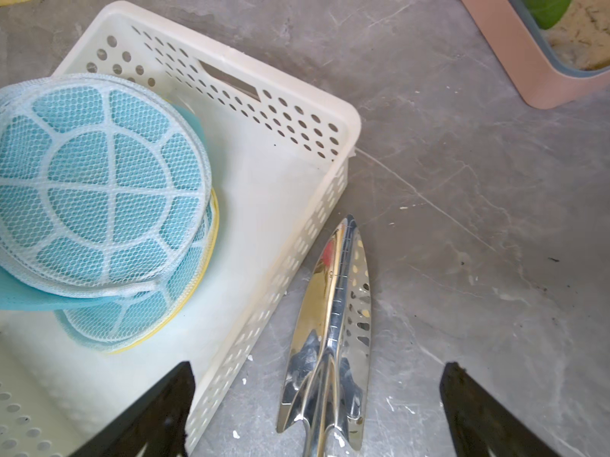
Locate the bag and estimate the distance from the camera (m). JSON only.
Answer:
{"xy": [89, 189], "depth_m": 0.224}

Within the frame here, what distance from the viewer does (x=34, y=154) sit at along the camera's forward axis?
0.679 feet

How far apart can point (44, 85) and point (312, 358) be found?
28.7cm

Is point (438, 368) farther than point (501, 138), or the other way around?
point (501, 138)

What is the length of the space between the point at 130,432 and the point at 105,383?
0.241 meters

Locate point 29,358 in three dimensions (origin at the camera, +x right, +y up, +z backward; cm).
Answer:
(-27.2, -12.0, -26.3)

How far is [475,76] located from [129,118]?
0.326 meters

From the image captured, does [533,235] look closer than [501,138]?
Yes

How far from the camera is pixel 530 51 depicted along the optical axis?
0.209 metres

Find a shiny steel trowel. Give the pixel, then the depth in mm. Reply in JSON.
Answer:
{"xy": [330, 317], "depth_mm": 207}

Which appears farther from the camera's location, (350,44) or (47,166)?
(350,44)

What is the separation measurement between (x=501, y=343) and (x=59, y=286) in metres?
0.351

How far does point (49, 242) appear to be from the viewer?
0.213m

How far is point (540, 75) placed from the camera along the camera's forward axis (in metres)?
0.209

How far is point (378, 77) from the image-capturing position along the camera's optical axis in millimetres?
272

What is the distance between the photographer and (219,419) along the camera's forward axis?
22.1cm

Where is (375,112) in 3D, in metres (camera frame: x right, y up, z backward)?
(0.073, 0.111, -0.263)

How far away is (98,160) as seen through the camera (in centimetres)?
22.5

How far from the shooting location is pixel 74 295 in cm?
21.0
